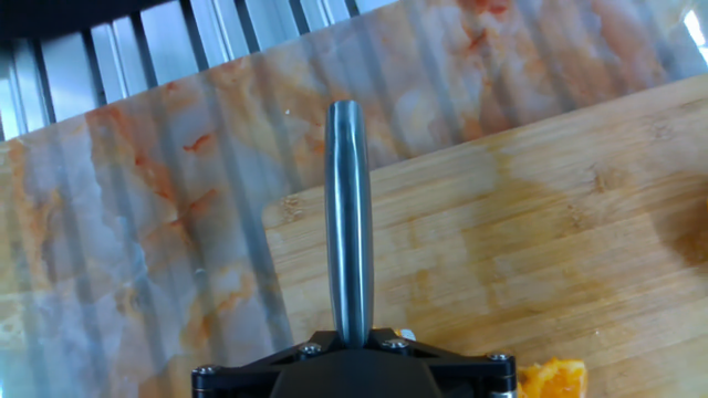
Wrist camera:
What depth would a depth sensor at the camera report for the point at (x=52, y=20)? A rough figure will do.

39 cm.

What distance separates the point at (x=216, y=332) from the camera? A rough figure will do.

34 cm.

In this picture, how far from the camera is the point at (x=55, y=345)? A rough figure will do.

34 cm.

